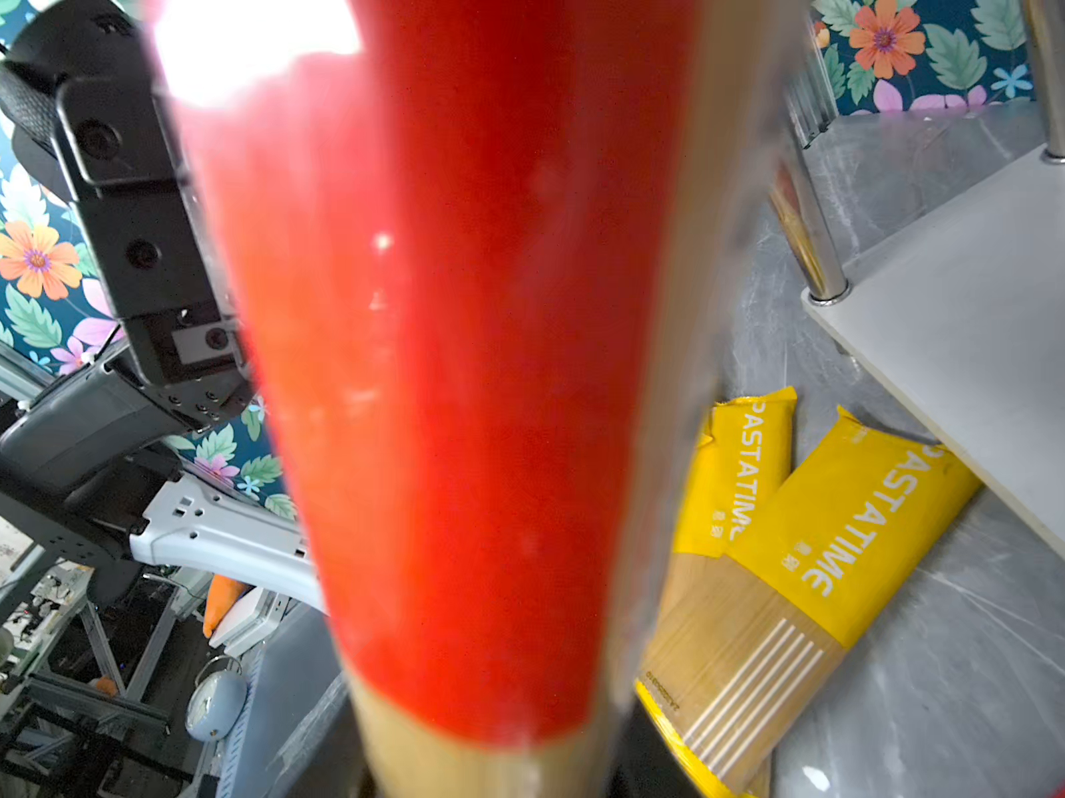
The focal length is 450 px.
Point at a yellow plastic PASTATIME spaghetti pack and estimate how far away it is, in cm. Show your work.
Location: (807, 577)
Edges: (678, 734), (909, 440)
Size in the image = sqrt((909 - 678)^2 + (734 - 440)^2) = 374 px
True size ≈ 24.6 cm
Depth = focal length * true size / size in the image = 450 * 24.6 / 374 = 29.6 cm
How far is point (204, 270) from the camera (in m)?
0.127
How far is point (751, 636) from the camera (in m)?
0.293
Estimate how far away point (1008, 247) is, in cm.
30.4
